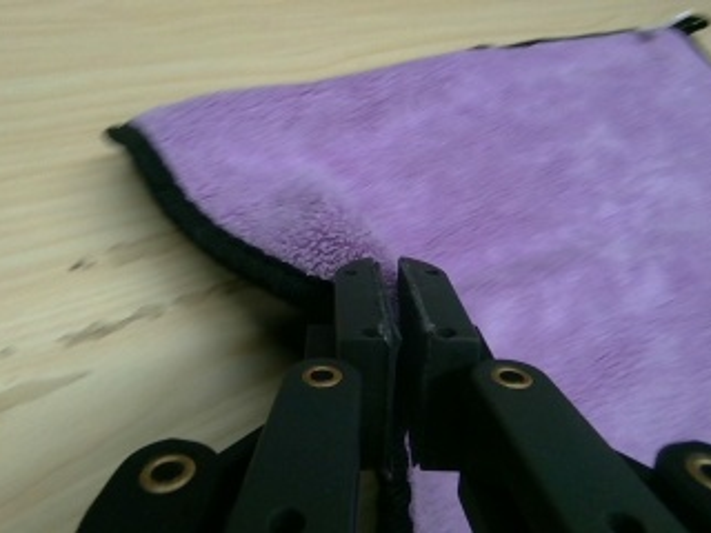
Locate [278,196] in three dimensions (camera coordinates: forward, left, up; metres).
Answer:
(0.171, 0.027, 0.025)

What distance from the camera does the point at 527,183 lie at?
0.748ft

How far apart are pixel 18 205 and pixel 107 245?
0.033 m

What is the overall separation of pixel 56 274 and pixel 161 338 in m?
0.039

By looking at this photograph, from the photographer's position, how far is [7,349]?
13.2cm

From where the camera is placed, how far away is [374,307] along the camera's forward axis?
93 millimetres

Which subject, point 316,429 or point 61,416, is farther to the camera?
point 61,416

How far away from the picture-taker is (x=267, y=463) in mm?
55

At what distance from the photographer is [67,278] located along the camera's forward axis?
14.7 centimetres

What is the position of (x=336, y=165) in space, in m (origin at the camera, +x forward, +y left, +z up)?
(0.197, 0.008, 0.041)

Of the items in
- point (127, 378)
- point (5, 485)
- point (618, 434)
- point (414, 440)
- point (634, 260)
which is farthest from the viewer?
point (634, 260)

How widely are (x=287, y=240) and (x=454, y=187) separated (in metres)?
0.089

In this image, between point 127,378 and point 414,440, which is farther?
point 127,378

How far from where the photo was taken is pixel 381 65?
0.249 meters

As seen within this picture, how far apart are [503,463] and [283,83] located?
186 mm

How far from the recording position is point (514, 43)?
29.7 centimetres

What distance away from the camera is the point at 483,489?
0.232 ft

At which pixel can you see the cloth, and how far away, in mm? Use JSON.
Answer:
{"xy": [561, 189], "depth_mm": 232}
